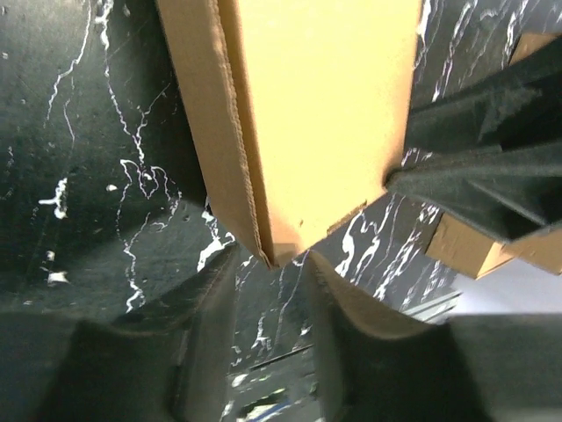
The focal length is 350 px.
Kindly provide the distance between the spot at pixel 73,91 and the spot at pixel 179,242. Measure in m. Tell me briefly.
Best guess: 0.082 meters.
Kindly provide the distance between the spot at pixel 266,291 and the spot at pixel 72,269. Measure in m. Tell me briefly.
Best guess: 0.128 meters.
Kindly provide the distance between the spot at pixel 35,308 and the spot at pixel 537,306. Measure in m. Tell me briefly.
Best guess: 0.672 meters.
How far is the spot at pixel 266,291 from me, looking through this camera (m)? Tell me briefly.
About 0.239 meters.
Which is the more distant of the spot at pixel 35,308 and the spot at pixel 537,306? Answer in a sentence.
The spot at pixel 537,306 is the farther one.
